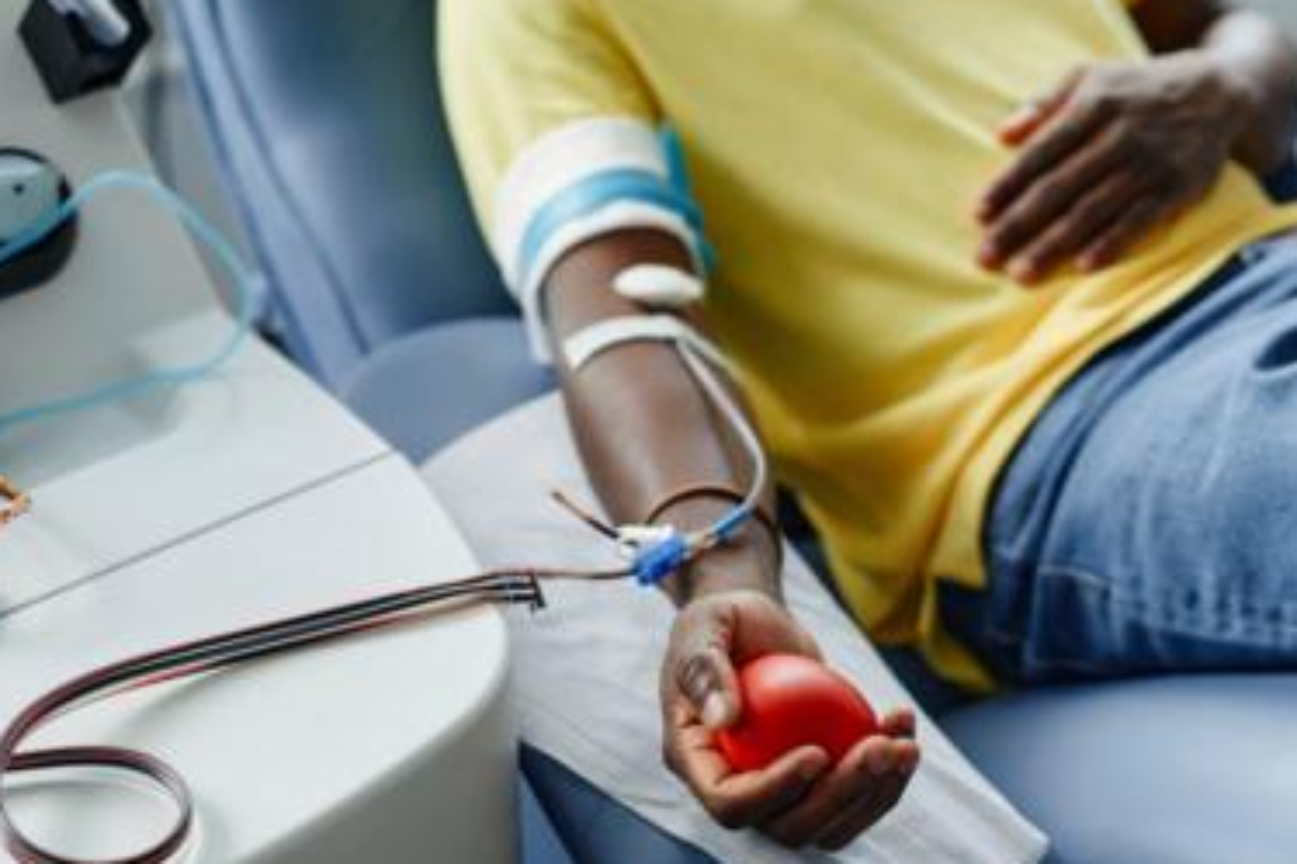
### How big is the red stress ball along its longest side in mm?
68 millimetres

